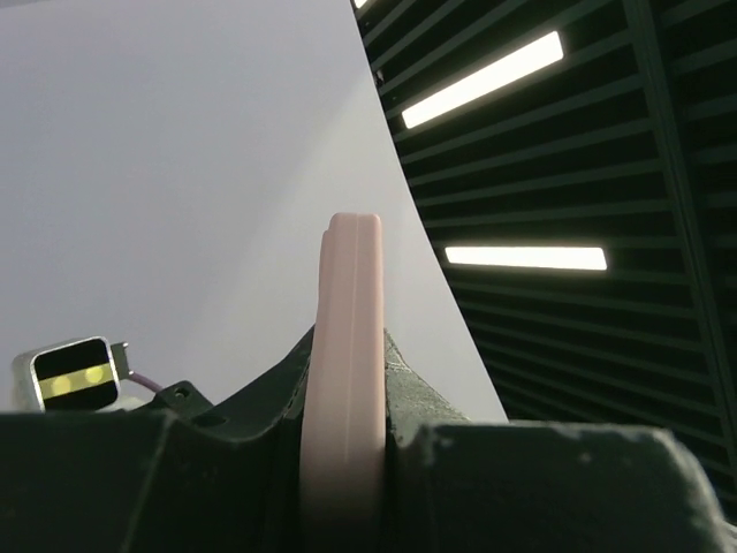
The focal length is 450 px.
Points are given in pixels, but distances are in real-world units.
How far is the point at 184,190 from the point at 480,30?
74.13 inches

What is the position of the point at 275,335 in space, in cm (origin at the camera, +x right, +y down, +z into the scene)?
(-16.1, 9.6, 80.9)

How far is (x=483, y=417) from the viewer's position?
100.6 cm

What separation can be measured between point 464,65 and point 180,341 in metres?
2.197

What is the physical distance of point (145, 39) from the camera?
0.690 meters

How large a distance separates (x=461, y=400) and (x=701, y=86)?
1.367 metres

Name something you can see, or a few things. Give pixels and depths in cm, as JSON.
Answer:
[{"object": "case", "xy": [343, 345], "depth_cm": 8.6}]

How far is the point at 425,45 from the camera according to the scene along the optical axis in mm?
2510

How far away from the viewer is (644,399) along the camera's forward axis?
7.305 ft

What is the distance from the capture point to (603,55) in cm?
165.7

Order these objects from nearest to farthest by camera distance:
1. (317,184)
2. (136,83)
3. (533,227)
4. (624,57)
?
(136,83)
(317,184)
(624,57)
(533,227)

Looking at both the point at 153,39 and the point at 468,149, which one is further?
the point at 468,149

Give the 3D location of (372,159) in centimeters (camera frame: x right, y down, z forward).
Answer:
(1.2, -23.9, 88.5)

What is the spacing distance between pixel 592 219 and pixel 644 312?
0.477m

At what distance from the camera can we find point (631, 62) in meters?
1.611

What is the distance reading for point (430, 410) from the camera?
80 mm

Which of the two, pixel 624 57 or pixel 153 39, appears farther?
pixel 624 57

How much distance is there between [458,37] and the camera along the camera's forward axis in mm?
2206
